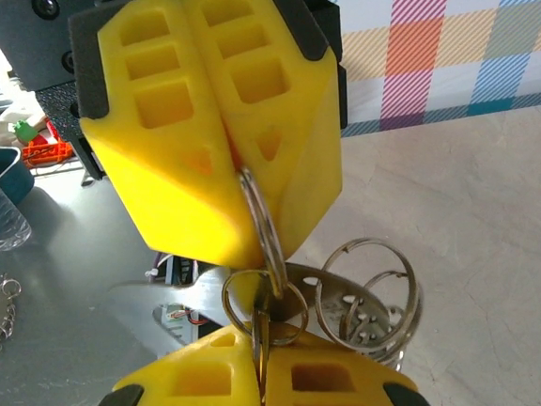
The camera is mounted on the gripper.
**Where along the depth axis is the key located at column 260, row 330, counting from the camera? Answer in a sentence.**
Measured from the camera, the key located at column 260, row 330 is 77 mm away.

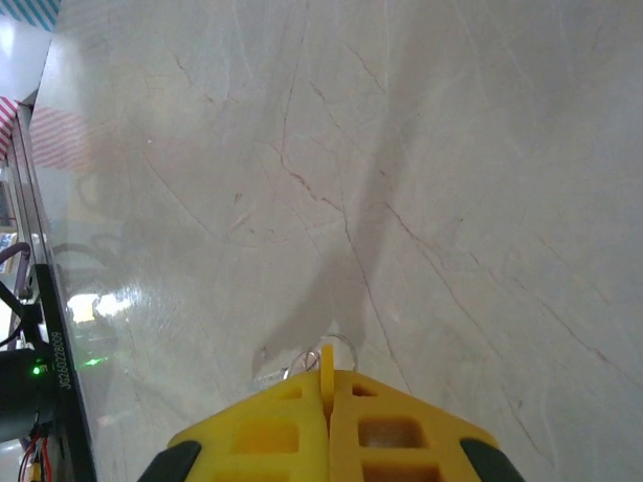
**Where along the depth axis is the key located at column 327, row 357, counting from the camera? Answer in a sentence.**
Measured from the camera, the key located at column 327, row 357 is 94 mm away.

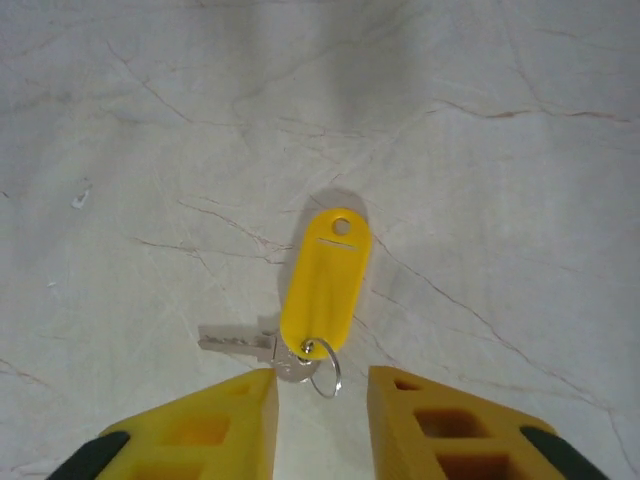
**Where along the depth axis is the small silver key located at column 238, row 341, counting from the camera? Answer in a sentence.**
Measured from the camera, the small silver key located at column 238, row 341 is 131 mm away.

